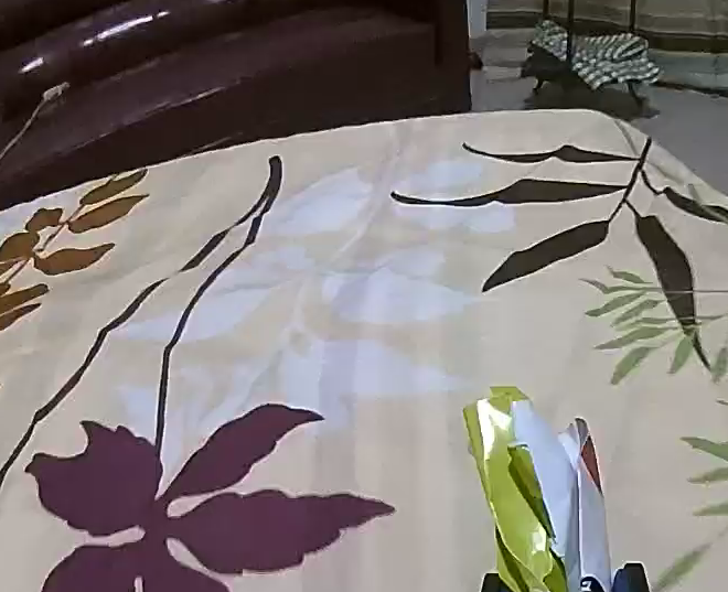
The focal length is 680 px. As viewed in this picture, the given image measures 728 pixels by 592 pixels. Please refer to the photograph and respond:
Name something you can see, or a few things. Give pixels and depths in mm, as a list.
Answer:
- floral bedspread (288, 347): 246 mm

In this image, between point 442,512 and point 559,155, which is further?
point 559,155

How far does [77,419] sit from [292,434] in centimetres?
9.2

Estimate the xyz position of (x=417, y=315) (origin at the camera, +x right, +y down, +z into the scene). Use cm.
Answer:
(2.0, 0.7, 24.9)

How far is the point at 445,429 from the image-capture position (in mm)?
201

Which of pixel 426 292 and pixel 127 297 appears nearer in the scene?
pixel 426 292

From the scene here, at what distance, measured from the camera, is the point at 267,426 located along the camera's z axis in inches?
8.47

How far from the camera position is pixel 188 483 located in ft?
0.663

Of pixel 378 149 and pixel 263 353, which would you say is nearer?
pixel 263 353

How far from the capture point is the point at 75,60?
174.5 cm

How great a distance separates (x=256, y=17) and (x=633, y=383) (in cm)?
196.7

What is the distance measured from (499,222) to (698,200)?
111 mm

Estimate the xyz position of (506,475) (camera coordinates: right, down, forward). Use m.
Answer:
(0.025, 0.031, 0.113)

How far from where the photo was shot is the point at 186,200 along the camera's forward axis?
412 millimetres

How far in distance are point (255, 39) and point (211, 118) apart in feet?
1.266

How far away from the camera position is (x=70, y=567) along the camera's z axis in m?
0.185

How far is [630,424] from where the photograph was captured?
0.623 ft

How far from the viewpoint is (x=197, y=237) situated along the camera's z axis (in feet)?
1.176
